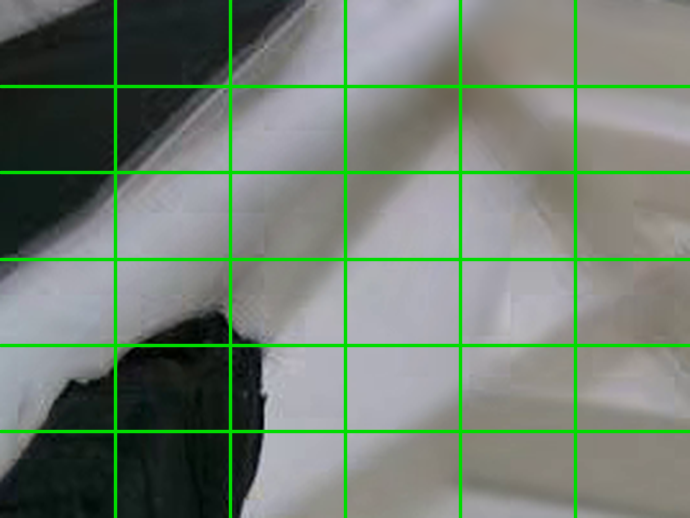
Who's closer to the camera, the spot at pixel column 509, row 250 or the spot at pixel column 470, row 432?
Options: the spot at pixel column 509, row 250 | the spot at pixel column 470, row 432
the spot at pixel column 470, row 432
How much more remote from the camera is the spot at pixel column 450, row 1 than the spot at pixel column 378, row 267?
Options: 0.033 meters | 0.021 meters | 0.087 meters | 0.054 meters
0.087 meters
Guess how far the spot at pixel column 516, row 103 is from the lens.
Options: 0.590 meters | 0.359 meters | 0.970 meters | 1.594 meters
0.359 meters
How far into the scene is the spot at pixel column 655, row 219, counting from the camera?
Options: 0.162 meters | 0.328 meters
0.328 meters
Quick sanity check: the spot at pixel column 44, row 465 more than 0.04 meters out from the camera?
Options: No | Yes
Yes
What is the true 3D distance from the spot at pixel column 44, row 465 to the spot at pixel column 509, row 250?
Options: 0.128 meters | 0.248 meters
0.248 meters
